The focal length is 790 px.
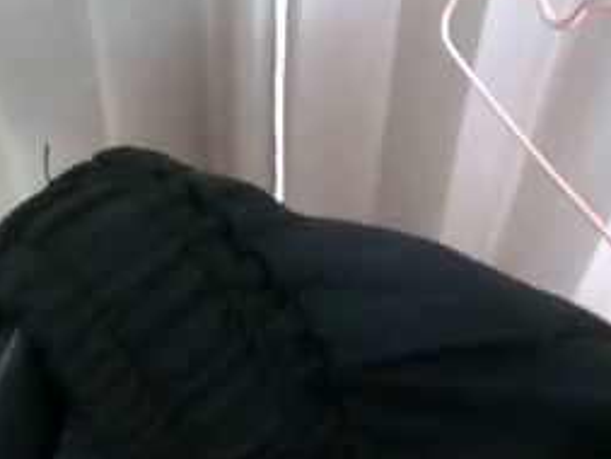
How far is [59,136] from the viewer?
3.679 feet

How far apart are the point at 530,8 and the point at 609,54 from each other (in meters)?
0.099

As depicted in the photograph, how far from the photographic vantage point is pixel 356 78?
955 mm

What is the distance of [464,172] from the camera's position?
1.010m

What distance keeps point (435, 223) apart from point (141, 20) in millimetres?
461

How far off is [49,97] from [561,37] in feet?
2.161

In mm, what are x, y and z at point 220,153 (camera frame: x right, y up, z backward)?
(-114, 99, -1068)

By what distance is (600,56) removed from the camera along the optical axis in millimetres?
837

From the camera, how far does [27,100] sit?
1085 millimetres

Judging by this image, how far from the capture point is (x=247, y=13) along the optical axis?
0.909 meters

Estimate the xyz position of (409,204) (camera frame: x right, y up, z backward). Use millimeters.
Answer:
(142, 32, -1071)

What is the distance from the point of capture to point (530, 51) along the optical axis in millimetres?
858

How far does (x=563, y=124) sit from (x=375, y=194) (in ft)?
0.891

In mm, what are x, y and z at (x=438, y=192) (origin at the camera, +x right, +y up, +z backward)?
(176, 47, -1038)

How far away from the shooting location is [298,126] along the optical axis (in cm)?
102.2

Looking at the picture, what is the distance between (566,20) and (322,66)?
0.282 metres

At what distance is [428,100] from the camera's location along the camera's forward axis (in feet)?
3.080

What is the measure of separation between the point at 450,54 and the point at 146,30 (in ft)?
1.188
